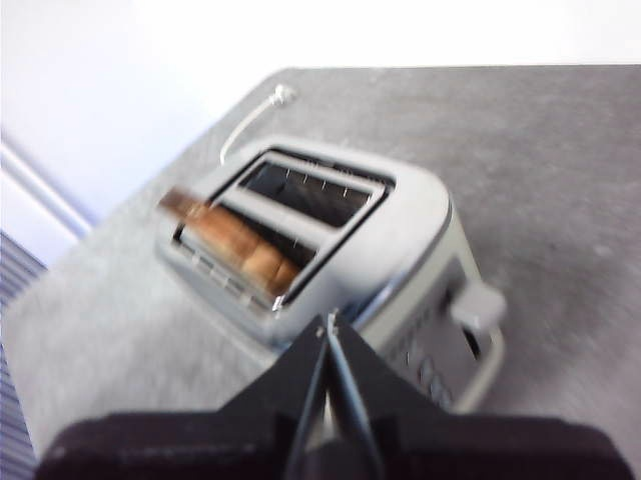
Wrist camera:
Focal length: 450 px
What distance is there between the surface at x=75, y=317 and the surface at x=609, y=422? Reply in plain English.
Around 70.6 centimeters.

Which of the two, the surface at x=519, y=192 or the surface at x=31, y=326, is further from the camera? Reply in plain English.
It's the surface at x=31, y=326.

Okay, the surface at x=143, y=138 versus the surface at x=510, y=389: which one's closer to the camera? Reply in plain English.
Closer: the surface at x=510, y=389

How far does the camera sit from the surface at x=75, y=317? Reply in plain English.
Roughly 70.5 centimeters.

